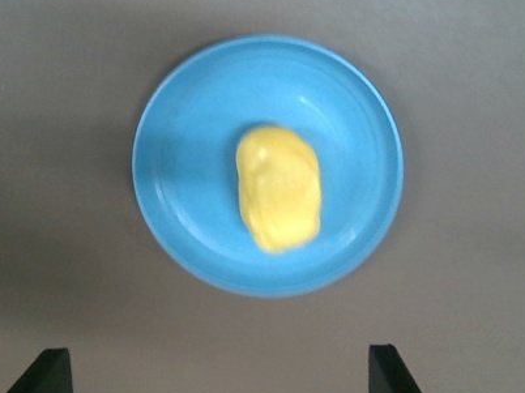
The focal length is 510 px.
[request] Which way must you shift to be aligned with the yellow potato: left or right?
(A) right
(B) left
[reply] A
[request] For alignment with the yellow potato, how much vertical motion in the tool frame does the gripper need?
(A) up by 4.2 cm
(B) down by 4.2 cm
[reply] A
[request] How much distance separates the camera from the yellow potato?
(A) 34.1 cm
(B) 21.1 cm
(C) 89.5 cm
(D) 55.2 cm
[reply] A
